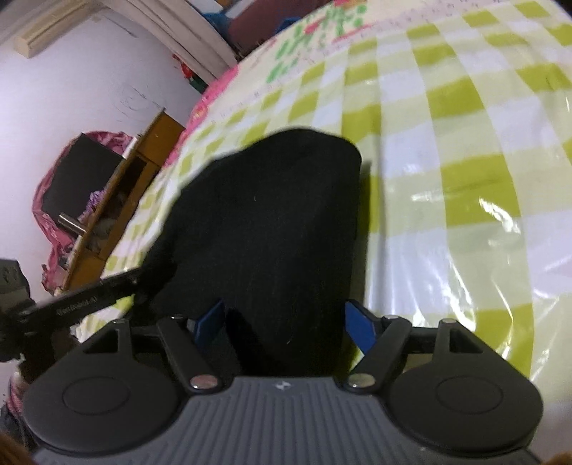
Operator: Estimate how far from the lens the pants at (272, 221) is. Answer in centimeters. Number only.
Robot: 17.1
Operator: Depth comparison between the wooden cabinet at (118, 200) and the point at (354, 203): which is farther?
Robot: wooden cabinet at (118, 200)
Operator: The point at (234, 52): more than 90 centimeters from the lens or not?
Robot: Yes.
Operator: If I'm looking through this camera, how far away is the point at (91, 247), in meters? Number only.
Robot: 1.162
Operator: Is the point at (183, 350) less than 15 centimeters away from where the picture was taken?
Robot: Yes.
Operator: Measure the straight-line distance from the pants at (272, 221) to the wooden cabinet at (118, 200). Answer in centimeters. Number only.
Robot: 158.7
